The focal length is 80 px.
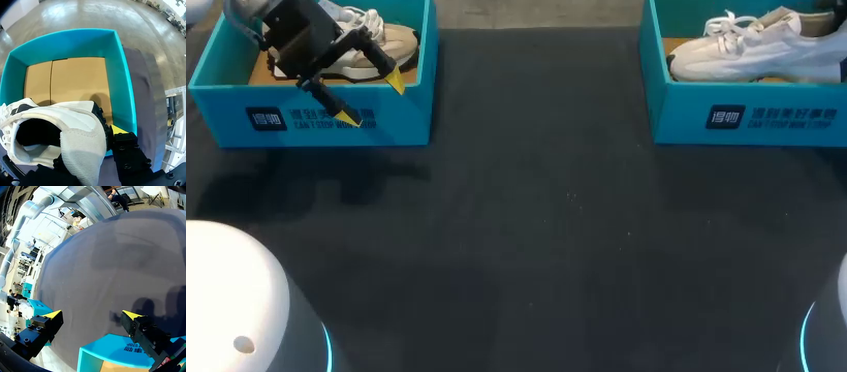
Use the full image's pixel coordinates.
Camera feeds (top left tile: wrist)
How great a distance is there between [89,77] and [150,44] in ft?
7.052

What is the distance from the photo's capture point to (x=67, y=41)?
0.198 meters

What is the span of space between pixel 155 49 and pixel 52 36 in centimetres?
223.8

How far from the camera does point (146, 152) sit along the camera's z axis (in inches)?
9.85

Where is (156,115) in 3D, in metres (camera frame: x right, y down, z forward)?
(0.291, 0.106, 0.285)

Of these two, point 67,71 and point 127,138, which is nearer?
point 127,138

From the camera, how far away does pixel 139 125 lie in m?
0.271

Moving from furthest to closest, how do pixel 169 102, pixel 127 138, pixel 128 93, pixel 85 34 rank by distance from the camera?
pixel 169 102 > pixel 85 34 > pixel 128 93 > pixel 127 138

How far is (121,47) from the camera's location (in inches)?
6.50

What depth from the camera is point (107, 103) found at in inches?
10.87

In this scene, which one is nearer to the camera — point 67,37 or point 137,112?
point 67,37

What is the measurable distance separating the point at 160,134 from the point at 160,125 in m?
0.055

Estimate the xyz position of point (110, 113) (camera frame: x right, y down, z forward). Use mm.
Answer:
(61, 72, 271)

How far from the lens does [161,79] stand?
0.322 m

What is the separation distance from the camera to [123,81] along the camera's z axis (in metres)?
0.167

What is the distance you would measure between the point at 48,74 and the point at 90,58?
0.563ft

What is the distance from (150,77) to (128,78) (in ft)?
0.862

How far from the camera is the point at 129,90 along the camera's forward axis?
0.147 meters

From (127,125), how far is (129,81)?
9.6 cm

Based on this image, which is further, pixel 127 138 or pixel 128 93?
pixel 128 93

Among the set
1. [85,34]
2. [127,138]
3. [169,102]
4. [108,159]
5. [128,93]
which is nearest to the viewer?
[127,138]

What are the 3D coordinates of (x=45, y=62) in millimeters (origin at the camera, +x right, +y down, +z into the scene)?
(-200, -127, 281)

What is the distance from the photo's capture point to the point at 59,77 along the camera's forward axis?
0.277 meters
